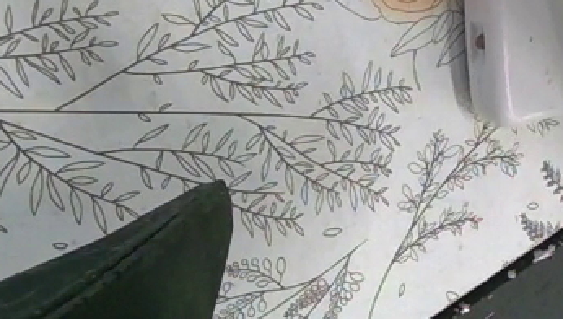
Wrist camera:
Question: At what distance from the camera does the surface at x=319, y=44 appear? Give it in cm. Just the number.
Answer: 18.8

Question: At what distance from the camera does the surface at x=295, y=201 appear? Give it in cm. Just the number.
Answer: 19.5

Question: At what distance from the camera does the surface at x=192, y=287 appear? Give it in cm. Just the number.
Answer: 13.1

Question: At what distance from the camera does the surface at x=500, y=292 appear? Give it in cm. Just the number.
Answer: 23.6

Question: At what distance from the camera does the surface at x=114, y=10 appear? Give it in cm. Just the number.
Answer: 16.5

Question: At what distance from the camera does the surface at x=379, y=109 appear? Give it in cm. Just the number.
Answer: 20.0

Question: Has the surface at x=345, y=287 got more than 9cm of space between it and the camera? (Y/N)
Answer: Y

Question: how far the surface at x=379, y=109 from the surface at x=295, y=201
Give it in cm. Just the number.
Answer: 3.5

